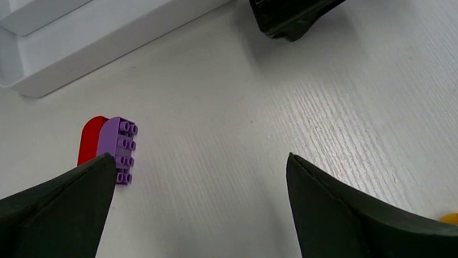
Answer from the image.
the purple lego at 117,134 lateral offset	0.08m to the left
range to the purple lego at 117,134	0.29m
